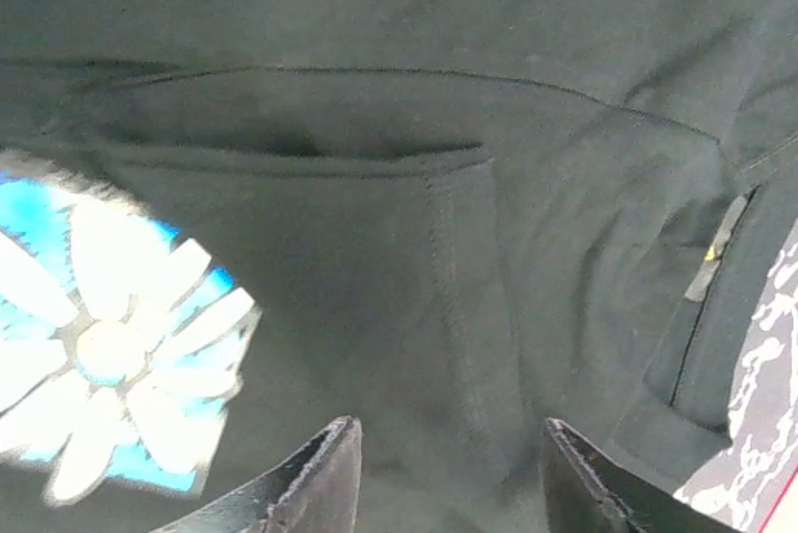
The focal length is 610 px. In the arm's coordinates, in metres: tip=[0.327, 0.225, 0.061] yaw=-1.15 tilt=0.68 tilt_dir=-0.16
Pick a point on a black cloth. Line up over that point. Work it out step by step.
Black cloth: at (466, 186)
Spot straight below the gripper: (379, 368)
Error right in the image ≈ 0.027 m
Error up in the image ≈ 0.057 m
Image right, in the arm's axes = (cos(yaw), sin(yaw)) = (cos(-1.15), sin(-1.15)) = (0.408, -0.913)
Image up, in the arm's axes = (-sin(yaw), cos(yaw)) = (0.913, 0.408)
Move = error right · image right + error up · image up = 0.027 · (0.408, -0.913) + 0.057 · (0.913, 0.408) = (0.063, -0.001) m
Target = tip + move = (0.327, 0.225) + (0.063, -0.001) = (0.390, 0.224) m
Length of the move = √(0.063² + (-0.001)²) = 0.063 m
Lined up before the move (within 0.02 m)? 0.063 ≥ 0.02, so no
